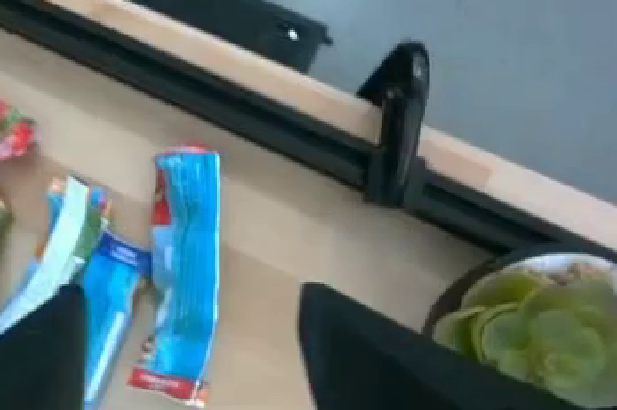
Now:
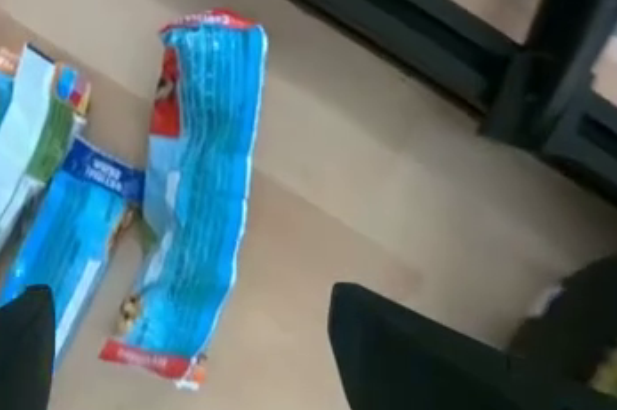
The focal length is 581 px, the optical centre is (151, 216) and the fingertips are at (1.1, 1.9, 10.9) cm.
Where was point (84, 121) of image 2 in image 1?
[108, 221]
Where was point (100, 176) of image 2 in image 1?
[121, 257]
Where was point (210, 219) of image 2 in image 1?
[195, 275]
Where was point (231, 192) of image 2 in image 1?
[207, 256]
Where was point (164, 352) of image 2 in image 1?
[174, 375]
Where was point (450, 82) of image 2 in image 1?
[340, 173]
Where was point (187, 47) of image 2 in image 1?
[169, 166]
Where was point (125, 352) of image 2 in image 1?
[146, 376]
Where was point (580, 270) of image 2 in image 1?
[451, 286]
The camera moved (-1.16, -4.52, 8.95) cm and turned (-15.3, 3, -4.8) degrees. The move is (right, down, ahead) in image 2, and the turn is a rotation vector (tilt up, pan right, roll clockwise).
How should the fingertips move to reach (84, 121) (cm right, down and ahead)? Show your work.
Same point in image 1: (108, 221)
Lens distortion: small
Corrected for the turn = (108, 221) rotated by (15.3, -3, 4.8) degrees = (81, 57)
Disparity in y = 57 − 121 = -64 px
Pixels from centre = 57 − 216 = -159 px
Depth = (focal length × move down − pixels from centre × move ahead) ÷ disparity = (581 × (-4.52) − (-159) × 8.95) ÷ (-64) = (-2626.12 − (-1423.05)) ÷ (-64) = -1203.07 ÷ (-64) = 18.8 cm
Right of the camera = (x − centre x) × depth ÷ focal length = (84 − 151) × 18.8 ÷ 581 = -2.2 cm
Down from the camera = (y − centre y) × depth ÷ focal length = (121 − 216) × 18.8 ÷ 581 = -3.1 cm
From the fingertips = (right, down, depth) − fingertips = (-2.2, -3.1, 18.8) − (1.1, 1.9, 10.9) = (-3.3, -5.0, 7.9) cm
Between the fingers? no
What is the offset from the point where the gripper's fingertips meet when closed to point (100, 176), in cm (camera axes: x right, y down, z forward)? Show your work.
Same point in image 1: (121, 257)
Lens distortion: small
Corrected for the turn = (121, 257) rotated by (15.3, -3, 4.8) degrees = (93, 96)
Disparity in y = 96 − 176 = -80 px
Pixels from centre = 96 − 216 = -120 px
Depth = (focal length × move down − pixels from centre × move ahead) ÷ disparity = (581 × (-4.52) − (-120) × 8.95) ÷ (-80) = (-2626.12 − (-1074)) ÷ (-80) = -1552.12 ÷ (-80) = 19.4 cm
Right of the camera = (x − centre x) × depth ÷ focal length = (100 − 151) × 19.4 ÷ 581 = -1.7 cm
Down from the camera = (y − centre y) × depth ÷ focal length = (176 − 216) × 19.4 ÷ 581 = -1.3 cm
From the fingertips = (right, down, depth) − fingertips = (-1.7, -1.3, 19.4) − (1.1, 1.9, 10.9) = (-2.8, -3.2, 8.5) cm
Between the fingers? no
